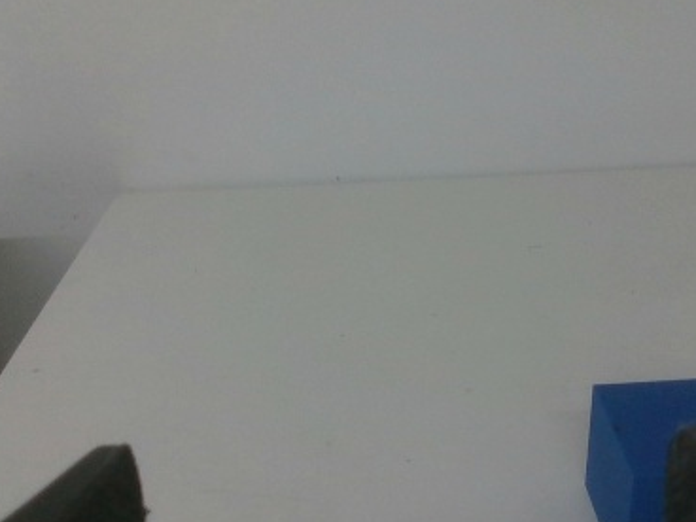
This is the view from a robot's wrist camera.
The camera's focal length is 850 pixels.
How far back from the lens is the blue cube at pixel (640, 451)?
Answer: 0.282 m
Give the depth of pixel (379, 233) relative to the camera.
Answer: 0.570 m
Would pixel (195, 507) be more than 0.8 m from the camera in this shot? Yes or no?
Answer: no
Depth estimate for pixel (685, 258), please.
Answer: 0.503 m
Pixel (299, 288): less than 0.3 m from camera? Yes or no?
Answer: no
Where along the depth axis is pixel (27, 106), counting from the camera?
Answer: 0.636 m
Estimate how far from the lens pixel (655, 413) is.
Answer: 0.299 m
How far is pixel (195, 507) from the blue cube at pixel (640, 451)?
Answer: 0.181 m
